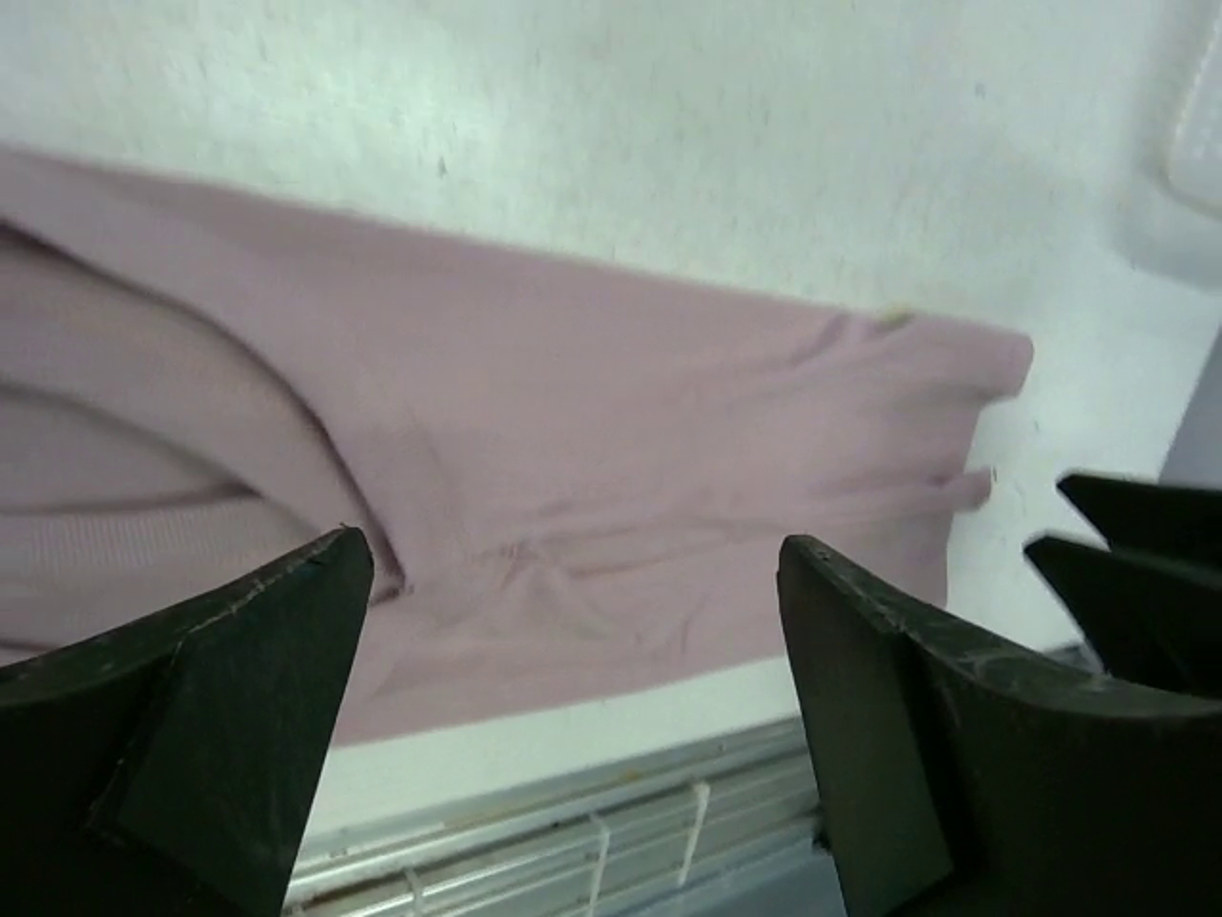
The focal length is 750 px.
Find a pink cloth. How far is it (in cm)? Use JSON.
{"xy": [575, 453], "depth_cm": 28.7}
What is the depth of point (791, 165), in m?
0.298
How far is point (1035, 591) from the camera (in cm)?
56.9
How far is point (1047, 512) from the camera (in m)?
0.533
